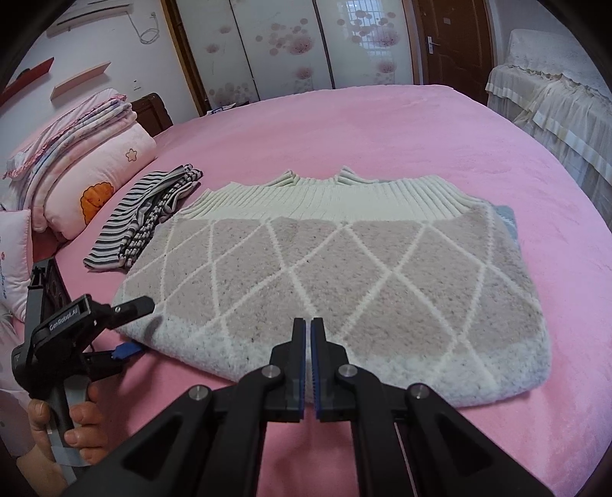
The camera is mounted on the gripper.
Prompt: At which pixel can you see the pink bed, and how far away, in centimeters? Answer in JSON.
Response: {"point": [382, 126], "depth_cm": 46.2}

Prompt: Which one's nearer, pixel x=409, y=218 or pixel x=169, y=349? Answer in JSON.
Response: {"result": "pixel x=169, y=349"}

Prompt: Locate the folded knit sweater and estimate the distance from the camera (centimeters). Answer in JSON.
Response: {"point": [325, 267], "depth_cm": 19.4}

Prompt: In terms of distance from the camera, does pixel x=140, y=195 exceed the folded grey-striped garment? Answer in JSON.
Response: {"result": true}

Prompt: Please report the distance between the lens and pixel x=171, y=397. I need it in centimeters. Answer in JSON.
Response: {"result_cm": 15.5}

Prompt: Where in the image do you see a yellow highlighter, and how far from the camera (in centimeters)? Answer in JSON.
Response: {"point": null, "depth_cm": null}

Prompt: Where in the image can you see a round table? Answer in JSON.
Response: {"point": null}

